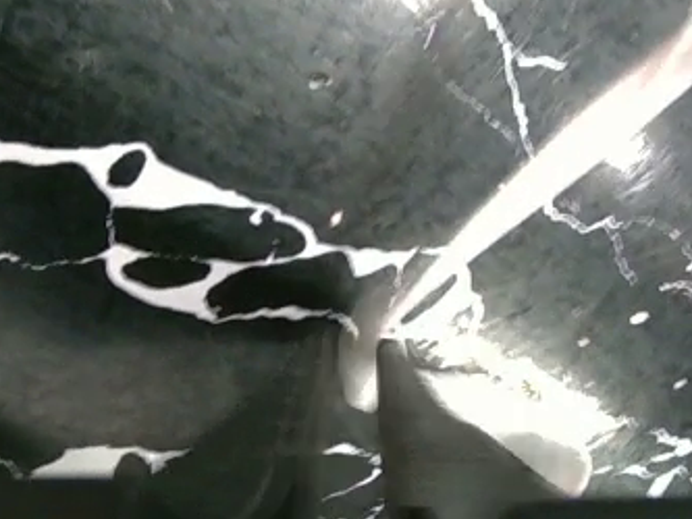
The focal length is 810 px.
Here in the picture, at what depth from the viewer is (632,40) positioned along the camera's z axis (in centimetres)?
14.9

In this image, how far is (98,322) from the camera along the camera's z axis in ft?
0.453

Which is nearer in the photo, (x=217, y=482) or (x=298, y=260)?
(x=217, y=482)

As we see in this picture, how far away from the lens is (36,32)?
114 mm

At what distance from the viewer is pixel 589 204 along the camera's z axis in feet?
0.539

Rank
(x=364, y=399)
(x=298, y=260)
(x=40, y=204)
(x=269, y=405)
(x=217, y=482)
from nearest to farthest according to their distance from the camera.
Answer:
(x=217, y=482), (x=269, y=405), (x=40, y=204), (x=298, y=260), (x=364, y=399)

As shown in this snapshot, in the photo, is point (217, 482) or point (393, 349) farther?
point (393, 349)

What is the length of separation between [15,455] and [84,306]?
3.2 centimetres

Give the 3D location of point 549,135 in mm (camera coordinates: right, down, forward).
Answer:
(39, -24, 153)

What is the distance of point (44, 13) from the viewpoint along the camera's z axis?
0.370 ft

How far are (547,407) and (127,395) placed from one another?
9.7 centimetres

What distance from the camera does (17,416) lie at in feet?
0.463

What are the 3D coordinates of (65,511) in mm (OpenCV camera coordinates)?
(-12, 11, 35)

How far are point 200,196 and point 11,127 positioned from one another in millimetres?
31

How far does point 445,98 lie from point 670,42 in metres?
0.048

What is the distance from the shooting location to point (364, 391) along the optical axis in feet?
0.547

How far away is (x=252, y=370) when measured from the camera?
0.154 metres

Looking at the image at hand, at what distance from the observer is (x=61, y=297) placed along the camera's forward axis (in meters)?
0.134

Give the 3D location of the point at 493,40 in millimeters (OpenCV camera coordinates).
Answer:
(26, -38, 139)

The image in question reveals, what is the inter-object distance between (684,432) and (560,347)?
0.059 meters

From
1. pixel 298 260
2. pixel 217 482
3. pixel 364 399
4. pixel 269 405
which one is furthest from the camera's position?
pixel 364 399

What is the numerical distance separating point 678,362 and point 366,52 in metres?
0.119

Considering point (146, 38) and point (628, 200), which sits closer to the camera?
point (146, 38)
